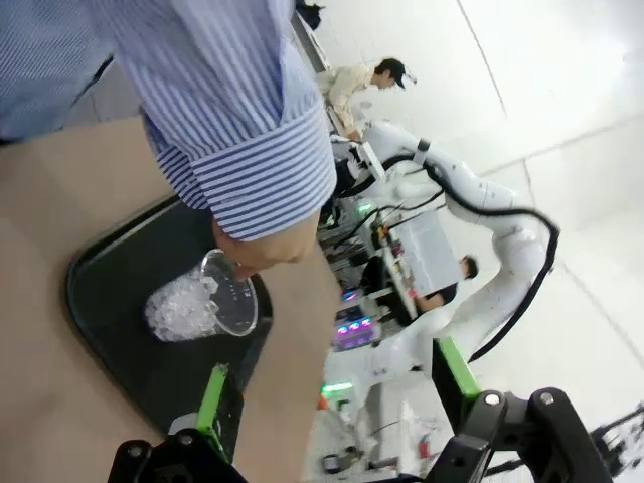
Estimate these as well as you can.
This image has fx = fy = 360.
<question>Estimate the distance between the camera and the point at (610, 335).</question>
<answer>Roughly 225 cm from the viewpoint.</answer>
<question>Estimate the distance between the camera and the iced cup located at (201, 300).</question>
<answer>Roughly 33 cm from the viewpoint.</answer>
<question>Estimate the distance between the camera and the point at (393, 202).</question>
<answer>Roughly 262 cm from the viewpoint.</answer>
<question>Estimate the distance between the camera and the point at (117, 88).</question>
<answer>Roughly 155 cm from the viewpoint.</answer>
<question>Estimate the distance between the camera and the point at (326, 28).</question>
<answer>Roughly 337 cm from the viewpoint.</answer>
